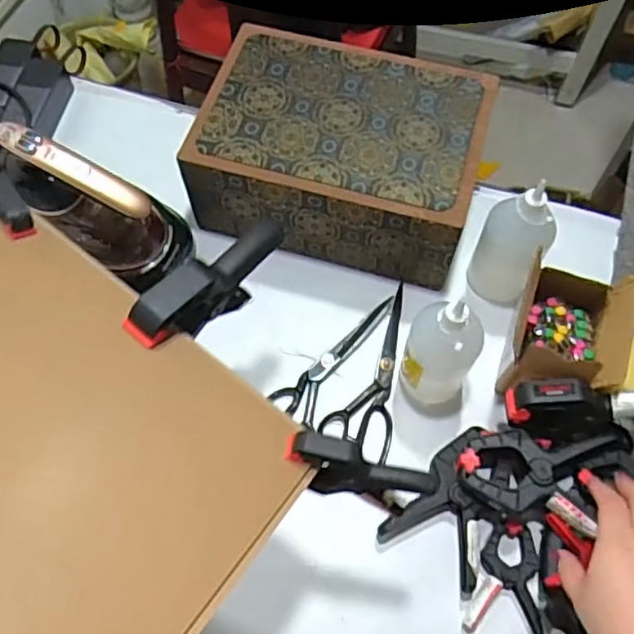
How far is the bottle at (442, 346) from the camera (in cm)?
68.3
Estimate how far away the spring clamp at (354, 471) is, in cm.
46.5
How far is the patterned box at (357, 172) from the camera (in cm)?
80.0
